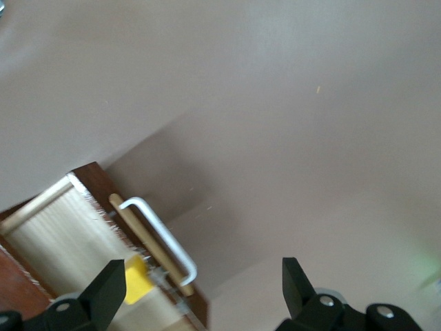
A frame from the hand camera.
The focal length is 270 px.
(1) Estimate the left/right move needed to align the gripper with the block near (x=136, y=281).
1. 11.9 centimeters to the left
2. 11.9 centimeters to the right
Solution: 1
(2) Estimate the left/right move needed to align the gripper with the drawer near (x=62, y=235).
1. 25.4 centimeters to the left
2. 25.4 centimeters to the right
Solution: 1
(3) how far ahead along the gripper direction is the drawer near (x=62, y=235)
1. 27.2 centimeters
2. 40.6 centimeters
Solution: 1
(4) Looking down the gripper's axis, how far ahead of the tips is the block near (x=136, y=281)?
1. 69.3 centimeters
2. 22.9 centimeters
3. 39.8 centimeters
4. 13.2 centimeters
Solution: 2
